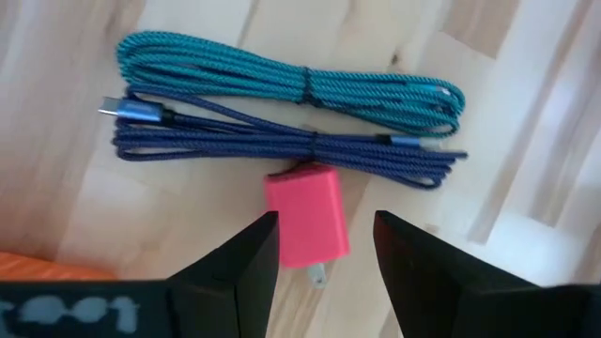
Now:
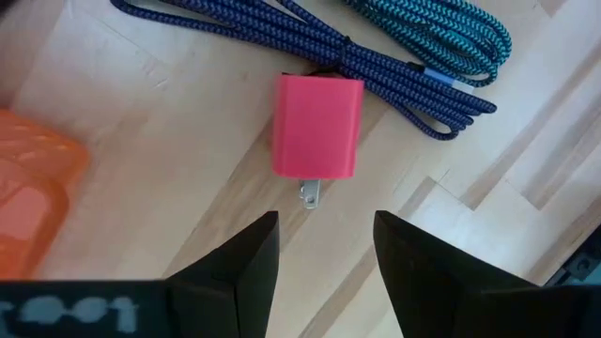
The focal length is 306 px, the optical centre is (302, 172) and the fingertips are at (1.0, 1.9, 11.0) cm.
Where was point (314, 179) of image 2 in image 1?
[316, 263]
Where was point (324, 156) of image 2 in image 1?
[319, 242]
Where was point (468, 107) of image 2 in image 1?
[440, 161]
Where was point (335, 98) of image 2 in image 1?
[314, 192]
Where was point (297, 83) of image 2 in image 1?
[278, 186]
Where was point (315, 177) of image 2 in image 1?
[316, 262]
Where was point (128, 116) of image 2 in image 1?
[147, 240]
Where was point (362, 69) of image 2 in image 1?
[335, 156]
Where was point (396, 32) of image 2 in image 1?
[358, 114]
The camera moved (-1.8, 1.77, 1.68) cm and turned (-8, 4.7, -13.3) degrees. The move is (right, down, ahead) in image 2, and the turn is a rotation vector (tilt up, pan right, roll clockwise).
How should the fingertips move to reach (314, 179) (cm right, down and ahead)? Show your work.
Same point in image 1: (316, 263)
Lens distortion: small
Without the rotation = (316, 263) rotated by (8, -4.7, 13.3) degrees = (275, 216)
Shift in x = 275 - 314 = -39 px
Pixels from centre = 275 - 302 = -27 px
Depth = (focal length * move right - pixels from centre * move ahead) / shift = (306 * (-1.8) - (-27) * 1.68) / (-39) = (-550.8 - (-45.36)) / (-39) = -505.44 / (-39) = 13.0 cm
Right of the camera = (x - centre x) * depth / focal length = (314 - 302) * 13.0 / 306 = 0.5 cm
Down from the camera = (y - centre y) * depth / focal length = (179 - 172) * 13.0 / 306 = 0.3 cm
From the fingertips = (right, down, depth) - fingertips = (0.5, 0.3, 13.0) - (1.0, 1.9, 11.0) = (-0.5, -1.6, 2.0) cm
Is that point where the fingertips would close? no
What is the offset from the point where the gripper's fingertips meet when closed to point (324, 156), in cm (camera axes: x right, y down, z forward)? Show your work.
Same point in image 1: (319, 242)
Lens distortion: small
Without the rotation = (319, 242) rotated by (8, -4.7, 13.3) degrees = (283, 198)
Shift in y = 198 - 156 = 42 px
Pixels from centre = 198 - 172 = 26 px
Depth = (focal length * move down - pixels from centre * move ahead) / shift = (306 * 1.77 - 26 * 1.68) / 42 = (541.62 - 43.68) / 42 = 497.94 / 42 = 11.9 cm
Right of the camera = (x - centre x) * depth / focal length = (324 - 302) * 11.9 / 306 = 0.9 cm
Down from the camera = (y - centre y) * depth / focal length = (156 - 172) * 11.9 / 306 = -0.6 cm
From the fingertips = (right, down, depth) - fingertips = (0.9, -0.6, 11.9) - (1.0, 1.9, 11.0) = (-0.1, -2.5, 0.9) cm
Is that point where the fingertips would close? no
